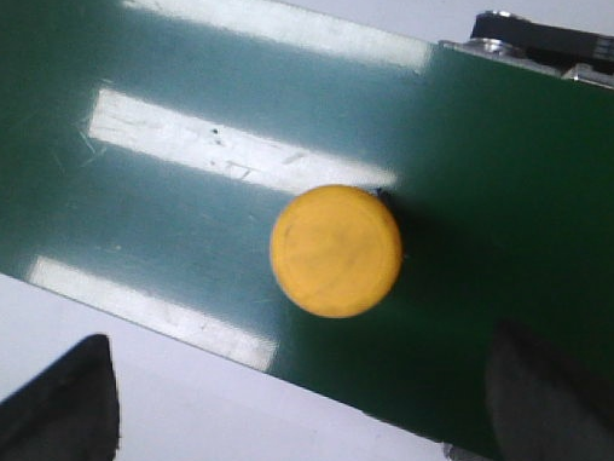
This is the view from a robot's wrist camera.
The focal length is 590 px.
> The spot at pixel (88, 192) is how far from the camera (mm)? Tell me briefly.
I'd say 257 mm.
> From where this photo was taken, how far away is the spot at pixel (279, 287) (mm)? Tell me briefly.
Somewhere near 247 mm.
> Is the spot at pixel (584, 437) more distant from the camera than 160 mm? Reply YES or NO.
NO.
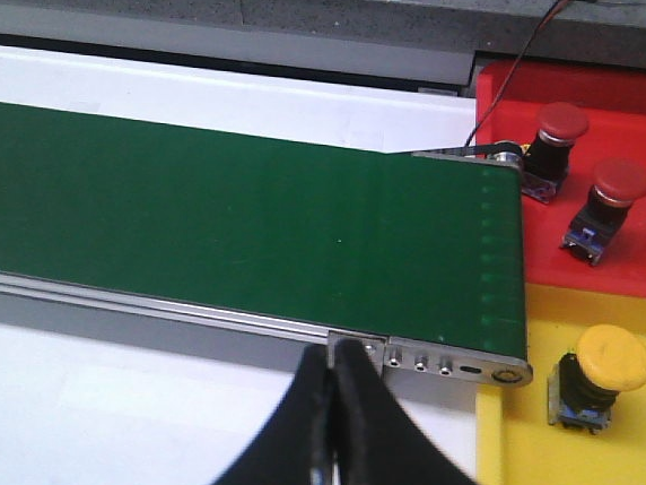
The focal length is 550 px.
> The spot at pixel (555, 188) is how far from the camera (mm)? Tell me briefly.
I'd say 442 mm.
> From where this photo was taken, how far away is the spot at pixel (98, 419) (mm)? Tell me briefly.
Somewhere near 355 mm.
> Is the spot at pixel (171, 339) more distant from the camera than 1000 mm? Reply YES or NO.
NO.
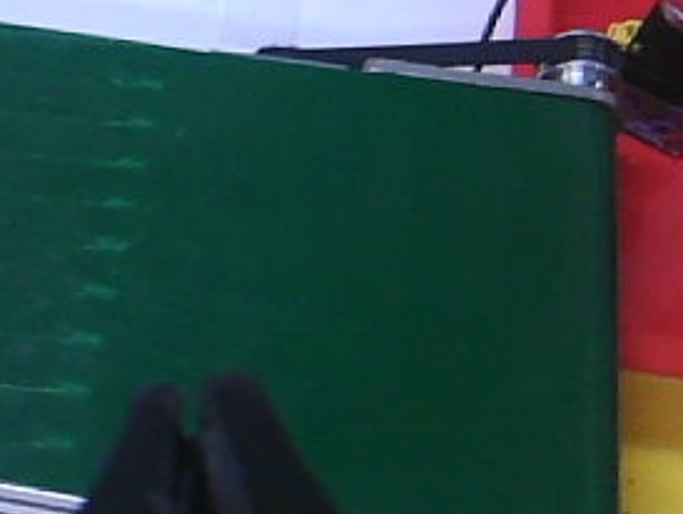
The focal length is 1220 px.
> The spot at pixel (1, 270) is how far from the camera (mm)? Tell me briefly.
I'd say 336 mm.
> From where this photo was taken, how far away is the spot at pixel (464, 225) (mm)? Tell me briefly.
Somewhere near 358 mm.
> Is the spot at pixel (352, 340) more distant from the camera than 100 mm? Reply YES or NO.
YES.
